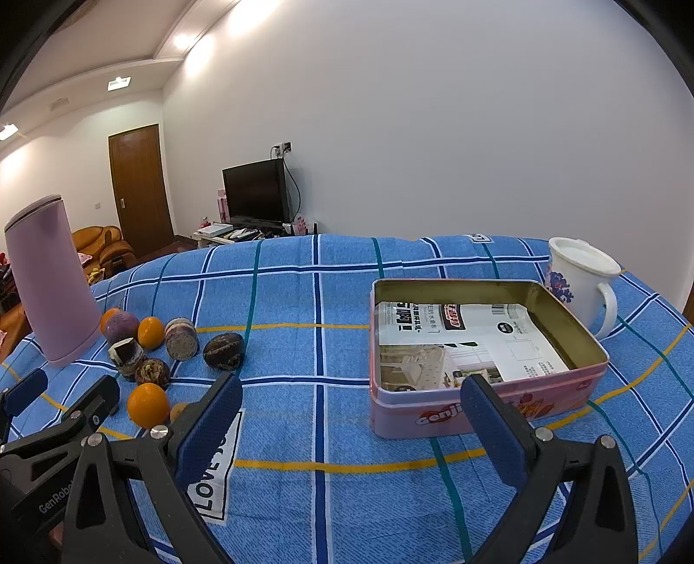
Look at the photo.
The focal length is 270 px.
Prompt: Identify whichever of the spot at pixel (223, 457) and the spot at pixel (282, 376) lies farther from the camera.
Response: the spot at pixel (282, 376)

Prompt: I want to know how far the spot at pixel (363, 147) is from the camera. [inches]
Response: ~50.2 in

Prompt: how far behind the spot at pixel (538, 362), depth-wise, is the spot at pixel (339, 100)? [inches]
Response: ~39.6 in

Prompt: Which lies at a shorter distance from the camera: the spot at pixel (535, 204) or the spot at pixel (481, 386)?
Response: the spot at pixel (481, 386)

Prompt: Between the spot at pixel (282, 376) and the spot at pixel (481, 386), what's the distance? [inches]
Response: ~6.8 in

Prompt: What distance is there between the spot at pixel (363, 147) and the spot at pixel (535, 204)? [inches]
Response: ~36.1 in

